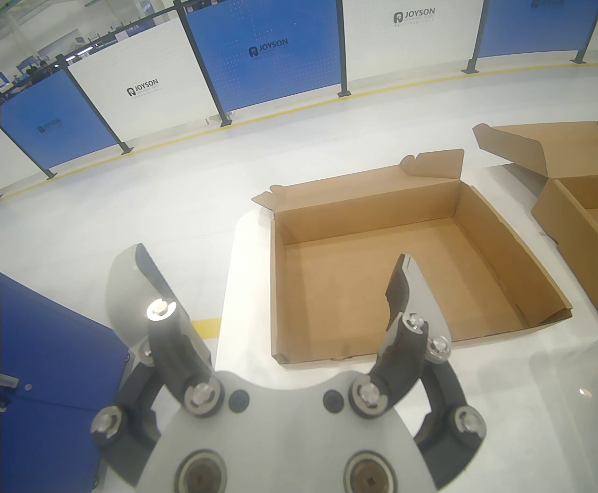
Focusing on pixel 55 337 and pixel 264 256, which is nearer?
pixel 264 256

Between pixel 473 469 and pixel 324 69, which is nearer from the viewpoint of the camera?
pixel 473 469

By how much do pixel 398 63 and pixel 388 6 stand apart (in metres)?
0.603

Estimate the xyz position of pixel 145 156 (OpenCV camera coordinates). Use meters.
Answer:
(-1.941, -1.208, 2.915)

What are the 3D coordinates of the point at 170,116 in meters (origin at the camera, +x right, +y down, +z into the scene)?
(-1.624, -1.756, 2.945)

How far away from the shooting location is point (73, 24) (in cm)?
220.1

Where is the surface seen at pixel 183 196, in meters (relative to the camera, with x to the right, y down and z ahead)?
(-0.992, -0.460, 2.052)

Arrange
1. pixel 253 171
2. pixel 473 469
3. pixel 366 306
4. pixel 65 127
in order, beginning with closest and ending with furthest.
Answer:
pixel 473 469
pixel 366 306
pixel 253 171
pixel 65 127

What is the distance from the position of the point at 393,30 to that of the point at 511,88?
1.406 meters

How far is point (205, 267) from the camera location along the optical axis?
145.4 cm

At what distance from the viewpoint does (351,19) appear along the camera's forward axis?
2.182m

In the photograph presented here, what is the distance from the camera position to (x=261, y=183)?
1.920 metres

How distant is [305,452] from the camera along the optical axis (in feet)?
0.161

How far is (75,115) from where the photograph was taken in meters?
2.787

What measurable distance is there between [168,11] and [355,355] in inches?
135.26

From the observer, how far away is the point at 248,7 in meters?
2.079

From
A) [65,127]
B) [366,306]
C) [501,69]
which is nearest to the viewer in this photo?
[366,306]

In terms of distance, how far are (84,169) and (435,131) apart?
4544 mm

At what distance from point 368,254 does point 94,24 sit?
12.934ft

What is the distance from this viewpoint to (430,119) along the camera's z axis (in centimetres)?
201.7

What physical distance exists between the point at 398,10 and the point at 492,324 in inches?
127.75

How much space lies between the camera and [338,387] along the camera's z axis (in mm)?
61

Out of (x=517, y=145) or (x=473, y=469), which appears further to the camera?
(x=517, y=145)
